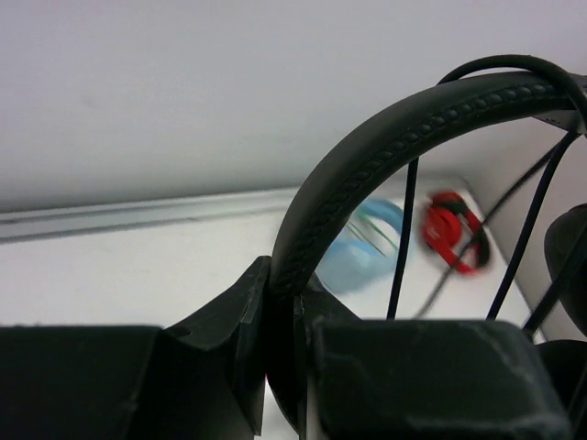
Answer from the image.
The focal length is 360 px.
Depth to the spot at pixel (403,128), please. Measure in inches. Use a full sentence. Measured from the camera, the spot at pixel (403,128) is 3.6 in away.
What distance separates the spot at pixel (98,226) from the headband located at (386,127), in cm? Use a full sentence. The distance from the spot at pixel (98,226) to the headband located at (386,127) is 59.5 cm.
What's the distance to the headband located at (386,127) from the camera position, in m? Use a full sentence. The depth of the headband located at (386,127) is 0.095 m.
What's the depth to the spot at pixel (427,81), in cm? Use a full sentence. In this image, the depth of the spot at pixel (427,81) is roughly 58.6 cm.
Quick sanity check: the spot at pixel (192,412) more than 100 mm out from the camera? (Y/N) N
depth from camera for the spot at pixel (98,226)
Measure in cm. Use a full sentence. The spot at pixel (98,226) is at a depth of 57.8 cm.
